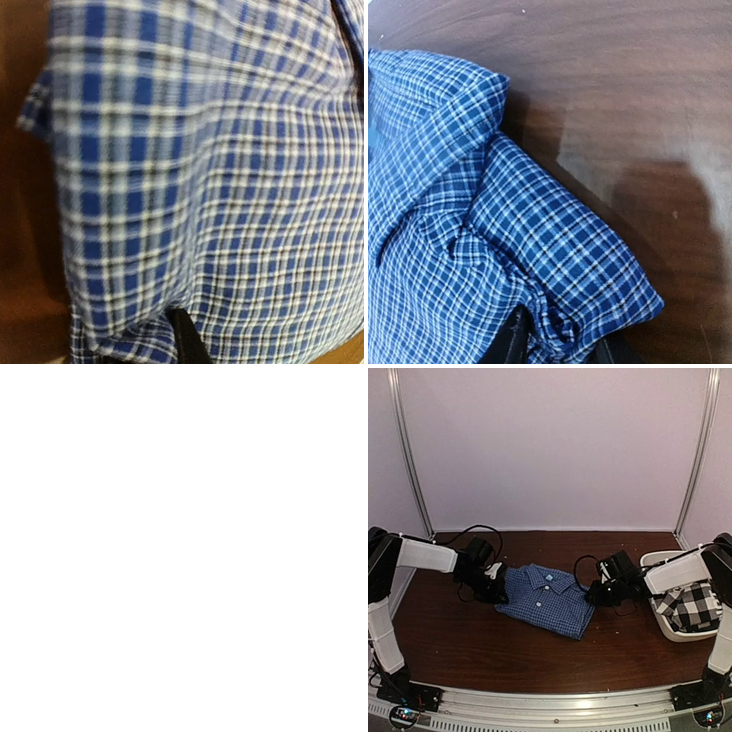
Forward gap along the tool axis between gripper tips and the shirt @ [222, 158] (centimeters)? About 2.6cm
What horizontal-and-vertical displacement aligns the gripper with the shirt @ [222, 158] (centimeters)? 1.9cm right / 5.3cm up
